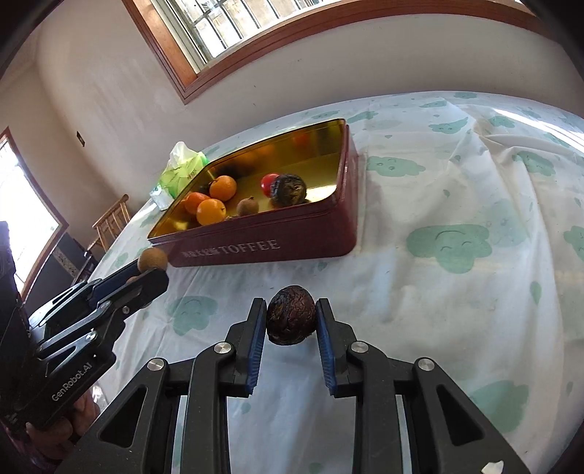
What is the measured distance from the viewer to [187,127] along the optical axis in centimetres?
87.7

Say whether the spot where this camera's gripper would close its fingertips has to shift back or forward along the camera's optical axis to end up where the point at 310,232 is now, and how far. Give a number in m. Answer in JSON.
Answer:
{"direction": "forward", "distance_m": 0.025}

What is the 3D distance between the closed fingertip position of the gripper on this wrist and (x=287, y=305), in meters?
0.023

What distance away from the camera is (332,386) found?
66 millimetres

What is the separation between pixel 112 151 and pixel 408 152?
6.919 ft

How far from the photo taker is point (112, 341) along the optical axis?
84 millimetres

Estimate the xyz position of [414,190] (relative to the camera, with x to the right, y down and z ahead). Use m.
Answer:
(0.110, -0.051, 0.175)

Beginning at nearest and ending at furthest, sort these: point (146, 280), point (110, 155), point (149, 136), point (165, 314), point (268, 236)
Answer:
1. point (146, 280)
2. point (268, 236)
3. point (165, 314)
4. point (149, 136)
5. point (110, 155)

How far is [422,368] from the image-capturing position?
2.42 inches

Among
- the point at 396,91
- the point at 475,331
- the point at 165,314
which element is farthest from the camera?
the point at 396,91

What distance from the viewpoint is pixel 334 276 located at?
0.511ft

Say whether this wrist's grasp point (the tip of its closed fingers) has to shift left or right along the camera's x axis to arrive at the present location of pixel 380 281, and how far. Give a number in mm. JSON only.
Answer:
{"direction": "right", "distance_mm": 57}

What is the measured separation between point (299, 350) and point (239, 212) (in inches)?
6.53

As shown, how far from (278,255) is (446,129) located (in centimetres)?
28.9

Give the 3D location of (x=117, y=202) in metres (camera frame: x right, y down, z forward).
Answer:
(-1.016, -0.269, 1.006)

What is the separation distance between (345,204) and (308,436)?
0.475ft

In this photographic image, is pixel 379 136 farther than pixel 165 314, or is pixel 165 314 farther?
pixel 379 136

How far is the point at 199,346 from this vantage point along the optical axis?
16.0 centimetres

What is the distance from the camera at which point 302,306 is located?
0.353 feet

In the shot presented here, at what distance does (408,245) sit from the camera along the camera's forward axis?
0.142 meters

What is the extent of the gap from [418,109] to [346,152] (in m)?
0.278

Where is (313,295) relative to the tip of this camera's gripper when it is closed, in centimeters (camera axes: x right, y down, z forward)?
(1.5, -0.4, 2.3)

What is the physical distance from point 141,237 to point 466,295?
0.529m

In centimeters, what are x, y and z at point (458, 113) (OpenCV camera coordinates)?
(26.1, -21.1, 22.8)

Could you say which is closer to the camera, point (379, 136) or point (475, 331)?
point (475, 331)

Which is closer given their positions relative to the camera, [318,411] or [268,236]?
[318,411]

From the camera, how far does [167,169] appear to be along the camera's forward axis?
16.72 inches
